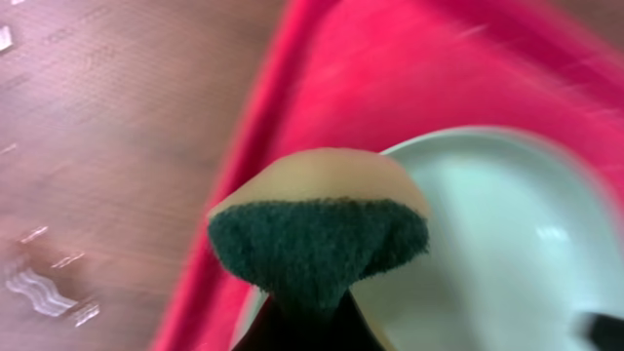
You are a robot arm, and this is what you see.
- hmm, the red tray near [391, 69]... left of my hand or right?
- right
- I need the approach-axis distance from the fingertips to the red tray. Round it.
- 3 inches
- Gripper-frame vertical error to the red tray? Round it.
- up 2 inches
